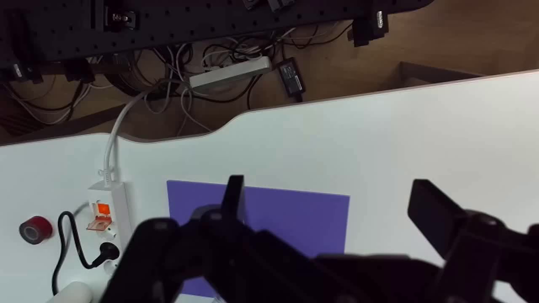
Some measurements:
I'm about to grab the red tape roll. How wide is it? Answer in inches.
2.3 inches
